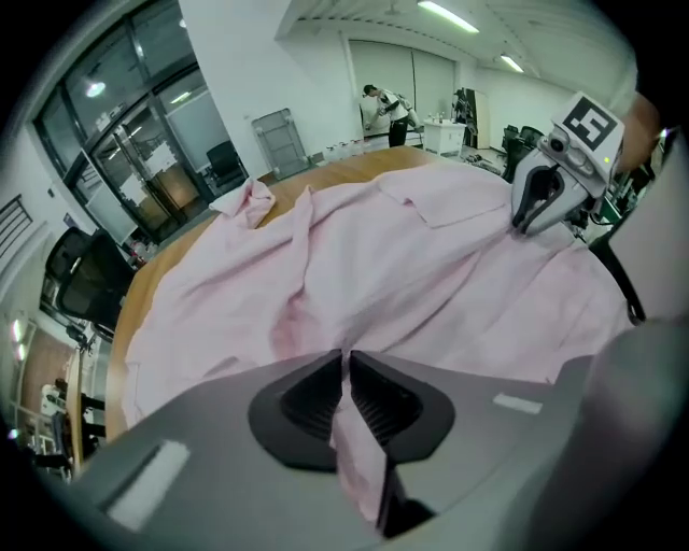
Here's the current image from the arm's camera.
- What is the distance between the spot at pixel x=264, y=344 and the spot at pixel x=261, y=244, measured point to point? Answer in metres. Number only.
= 0.13
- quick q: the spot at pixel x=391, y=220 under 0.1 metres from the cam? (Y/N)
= N
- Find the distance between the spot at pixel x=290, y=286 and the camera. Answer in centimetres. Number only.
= 16
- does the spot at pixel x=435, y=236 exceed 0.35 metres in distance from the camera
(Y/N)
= N
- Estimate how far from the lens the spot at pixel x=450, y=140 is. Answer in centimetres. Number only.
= 242
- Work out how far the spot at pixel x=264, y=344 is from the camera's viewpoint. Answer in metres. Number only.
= 0.13
